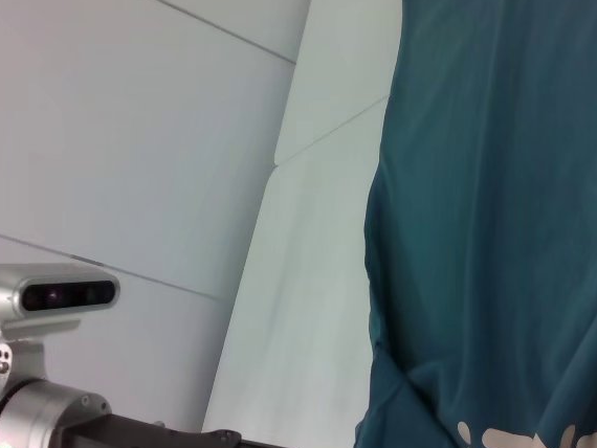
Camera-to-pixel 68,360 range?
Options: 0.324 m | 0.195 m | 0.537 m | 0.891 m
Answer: 0.891 m
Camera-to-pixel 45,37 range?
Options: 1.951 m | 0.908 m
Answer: 0.908 m
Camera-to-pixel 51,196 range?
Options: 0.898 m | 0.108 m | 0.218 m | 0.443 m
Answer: 0.898 m
